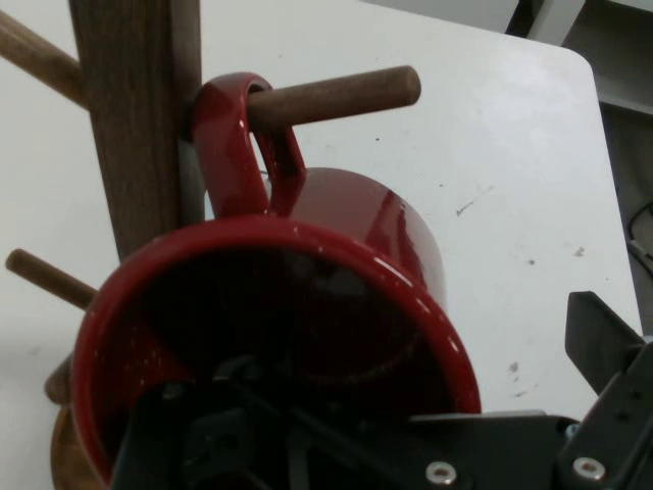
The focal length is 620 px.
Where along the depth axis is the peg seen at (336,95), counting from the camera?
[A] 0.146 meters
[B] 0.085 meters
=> A
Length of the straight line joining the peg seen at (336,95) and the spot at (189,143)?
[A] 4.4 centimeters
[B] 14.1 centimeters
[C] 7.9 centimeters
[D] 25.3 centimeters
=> A
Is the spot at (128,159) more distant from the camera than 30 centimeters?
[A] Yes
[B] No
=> B
